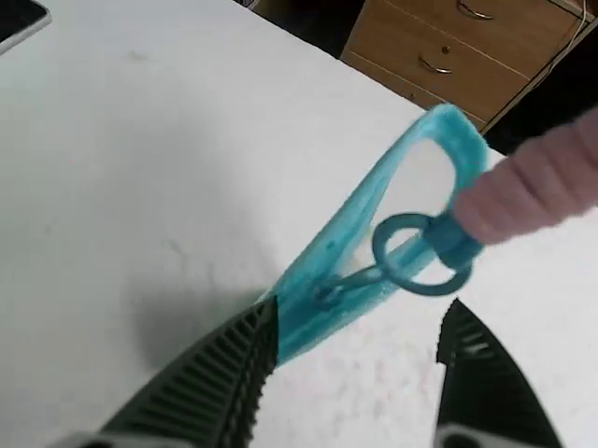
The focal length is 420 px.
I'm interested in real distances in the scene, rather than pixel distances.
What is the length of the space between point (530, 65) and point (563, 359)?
103.2 centimetres

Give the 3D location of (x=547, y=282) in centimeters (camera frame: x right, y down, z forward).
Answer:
(23.5, 5.3, 40.1)

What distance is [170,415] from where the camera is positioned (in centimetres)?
8.4

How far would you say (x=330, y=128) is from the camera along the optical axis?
429 millimetres

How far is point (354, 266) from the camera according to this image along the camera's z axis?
1.183 ft

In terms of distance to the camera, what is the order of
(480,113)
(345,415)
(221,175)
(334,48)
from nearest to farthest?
(345,415), (221,175), (480,113), (334,48)

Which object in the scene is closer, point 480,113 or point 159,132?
point 159,132

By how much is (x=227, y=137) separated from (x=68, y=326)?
0.205 meters

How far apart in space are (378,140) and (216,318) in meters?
0.245

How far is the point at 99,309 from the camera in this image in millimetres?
301

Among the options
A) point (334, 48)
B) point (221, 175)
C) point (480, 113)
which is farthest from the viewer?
point (334, 48)

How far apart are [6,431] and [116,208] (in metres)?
0.166

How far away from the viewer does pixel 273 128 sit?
412 millimetres

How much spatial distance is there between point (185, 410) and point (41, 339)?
25.2cm

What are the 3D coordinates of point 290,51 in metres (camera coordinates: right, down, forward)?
(-0.009, -0.195, 0.471)

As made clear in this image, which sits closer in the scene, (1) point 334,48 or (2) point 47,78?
(2) point 47,78

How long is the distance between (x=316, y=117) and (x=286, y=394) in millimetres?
267

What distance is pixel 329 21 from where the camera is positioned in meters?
1.686

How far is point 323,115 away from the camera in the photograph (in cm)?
43.6

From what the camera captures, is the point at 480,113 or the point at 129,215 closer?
the point at 129,215

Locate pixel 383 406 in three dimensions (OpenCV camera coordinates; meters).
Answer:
(0.063, 0.135, 0.316)

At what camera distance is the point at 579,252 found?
427 millimetres

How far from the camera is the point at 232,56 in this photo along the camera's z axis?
1.465ft
